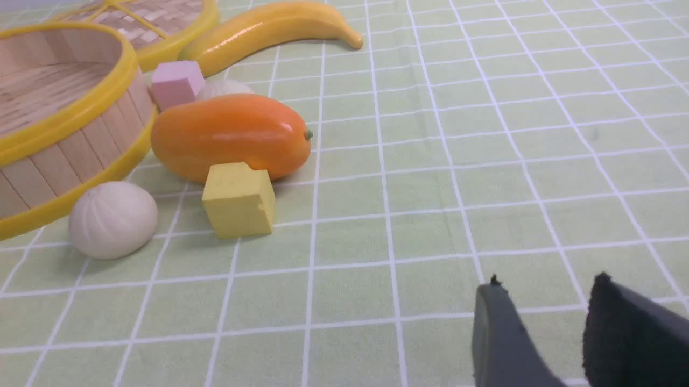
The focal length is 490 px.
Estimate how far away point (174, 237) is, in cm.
31.6
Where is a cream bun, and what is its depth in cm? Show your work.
Pixel: (113, 219)
Endpoints: (111, 181), (115, 258)
Apparent size = sqrt((115 - 111)**2 + (258 - 181)**2) = 77 px
Real size ~ 4.8 cm
Distance = focal length * real size / apparent size = 490 * 4.8 / 77 = 30.5 cm
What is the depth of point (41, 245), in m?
0.325
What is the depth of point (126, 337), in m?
0.264
